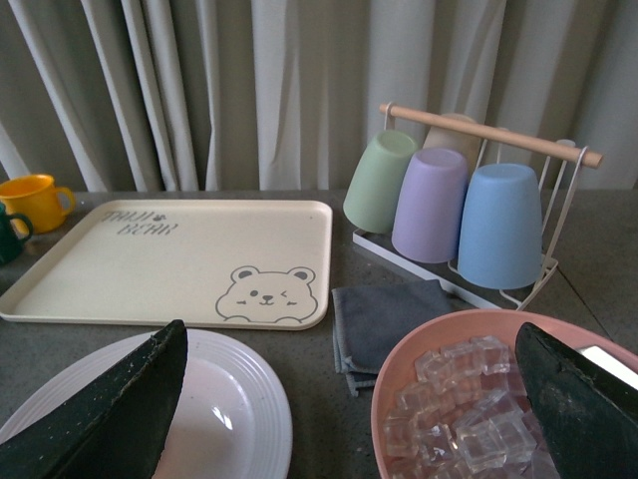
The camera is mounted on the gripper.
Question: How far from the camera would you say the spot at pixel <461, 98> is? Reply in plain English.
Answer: The camera depth at the spot at pixel <461, 98> is 57.8 centimeters.

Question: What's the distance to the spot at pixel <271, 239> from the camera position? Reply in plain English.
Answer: The camera is separated from the spot at pixel <271, 239> by 55.9 centimeters.

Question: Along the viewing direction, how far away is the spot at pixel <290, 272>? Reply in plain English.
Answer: In this image, the depth of the spot at pixel <290, 272> is roughly 49.6 centimeters.

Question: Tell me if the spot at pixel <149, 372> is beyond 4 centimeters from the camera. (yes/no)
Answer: Yes.

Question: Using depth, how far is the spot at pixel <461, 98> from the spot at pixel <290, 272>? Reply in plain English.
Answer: The distance of the spot at pixel <461, 98> from the spot at pixel <290, 272> is about 35.8 centimeters.

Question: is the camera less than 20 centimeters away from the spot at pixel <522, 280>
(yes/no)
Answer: No.

